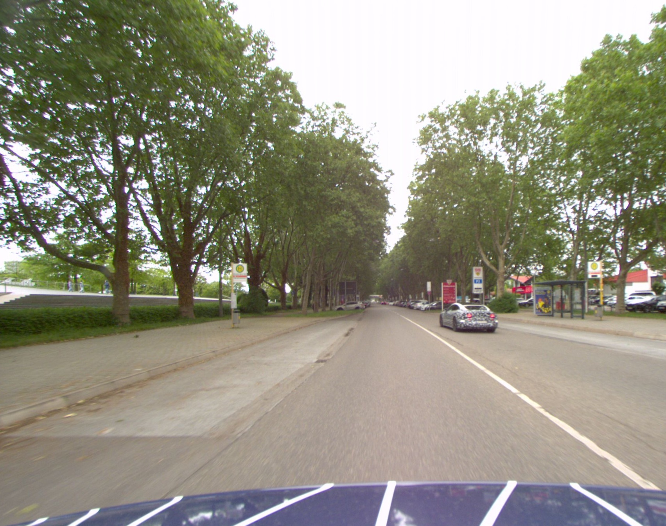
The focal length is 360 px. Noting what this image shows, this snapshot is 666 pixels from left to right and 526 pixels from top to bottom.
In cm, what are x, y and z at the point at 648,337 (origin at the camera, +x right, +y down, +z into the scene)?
(1190, 274, 1137)

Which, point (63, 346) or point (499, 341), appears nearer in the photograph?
point (499, 341)

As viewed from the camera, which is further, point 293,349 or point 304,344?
point 304,344

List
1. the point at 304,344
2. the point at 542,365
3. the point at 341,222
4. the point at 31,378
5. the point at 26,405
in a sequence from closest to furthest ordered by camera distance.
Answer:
the point at 26,405 → the point at 542,365 → the point at 31,378 → the point at 304,344 → the point at 341,222

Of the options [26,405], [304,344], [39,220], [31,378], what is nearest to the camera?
[26,405]

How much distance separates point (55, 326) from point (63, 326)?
1.04ft

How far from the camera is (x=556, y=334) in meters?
14.0

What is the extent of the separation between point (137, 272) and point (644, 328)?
33.9 metres

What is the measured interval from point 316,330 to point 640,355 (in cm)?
1570

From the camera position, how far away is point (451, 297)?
4316cm

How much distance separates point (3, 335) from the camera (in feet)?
50.6

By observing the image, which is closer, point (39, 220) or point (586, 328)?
point (586, 328)

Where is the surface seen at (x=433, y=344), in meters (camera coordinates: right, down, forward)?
(3.43, 2.73, 11.33)

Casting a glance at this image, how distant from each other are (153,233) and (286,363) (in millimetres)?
21082

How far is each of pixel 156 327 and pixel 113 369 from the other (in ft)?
44.9

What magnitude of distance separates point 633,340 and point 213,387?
532 inches

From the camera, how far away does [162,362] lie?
982cm

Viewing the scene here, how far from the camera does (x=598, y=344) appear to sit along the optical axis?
34.9ft

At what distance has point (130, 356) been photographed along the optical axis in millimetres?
10885

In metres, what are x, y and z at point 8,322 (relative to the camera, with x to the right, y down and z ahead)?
(-11.97, 2.40, 15.60)

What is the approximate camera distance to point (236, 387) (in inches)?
294

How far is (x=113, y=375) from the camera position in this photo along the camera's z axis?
8312 millimetres

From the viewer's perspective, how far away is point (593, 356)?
8.41m
